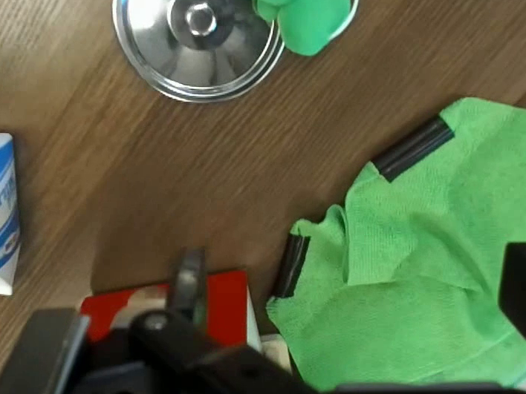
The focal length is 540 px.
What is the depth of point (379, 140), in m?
0.349
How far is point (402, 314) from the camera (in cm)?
39.2
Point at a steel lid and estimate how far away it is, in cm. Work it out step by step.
Position in the image: (203, 49)
Edge pixels: (114, 19), (261, 19)
Apparent span = 261 - 114 = 147 px
True span ≈ 8.3 cm
Distance from the camera = focal length * true span / apparent span = 540 * 8.3 / 147 = 30.5 cm
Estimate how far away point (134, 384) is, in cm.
11.2
